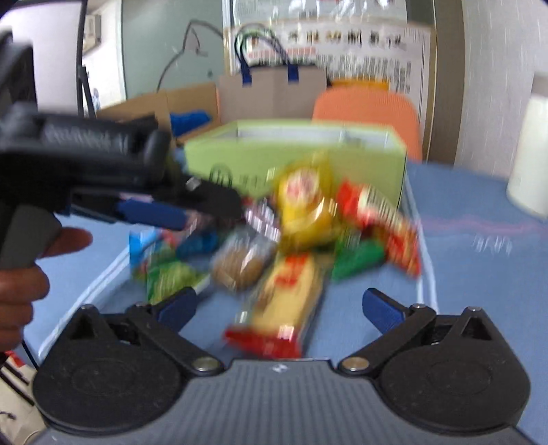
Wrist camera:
distance camera to point 443,281 (centimetres):
20.5
far object the long yellow-and-red packet at 288,291 vs the round brown cookie packet at 240,264:
round brown cookie packet
estimated depth of the lime-green box at 260,157 (centimetres):
30.0
the brown paper bag at 271,92 z distance from camera (centimetres):
86.4
closest between point 451,291 and point 456,64:
point 451,291
